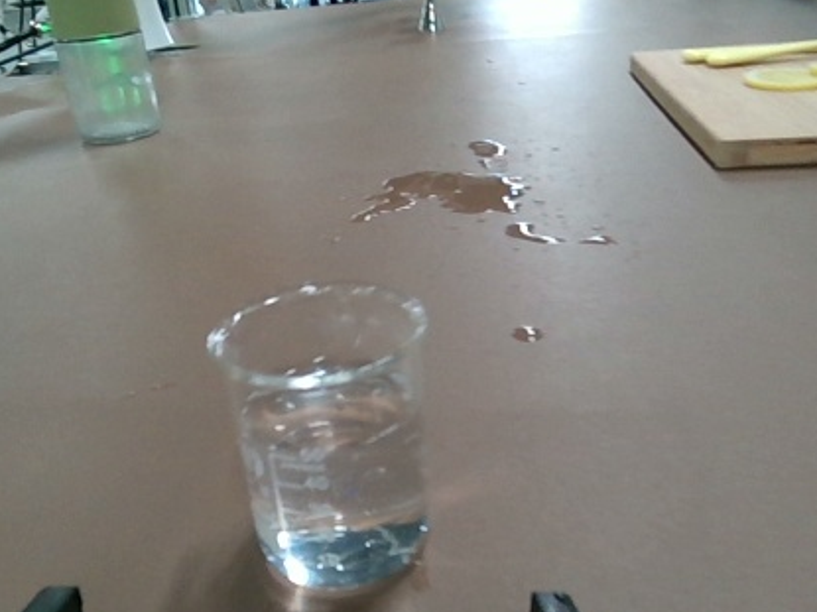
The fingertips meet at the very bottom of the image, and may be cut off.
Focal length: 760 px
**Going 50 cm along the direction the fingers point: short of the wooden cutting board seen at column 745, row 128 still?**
No.

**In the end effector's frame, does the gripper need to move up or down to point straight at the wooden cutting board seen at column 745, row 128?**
Up.

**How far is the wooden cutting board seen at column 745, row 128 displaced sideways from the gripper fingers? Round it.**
Right: 9 in.

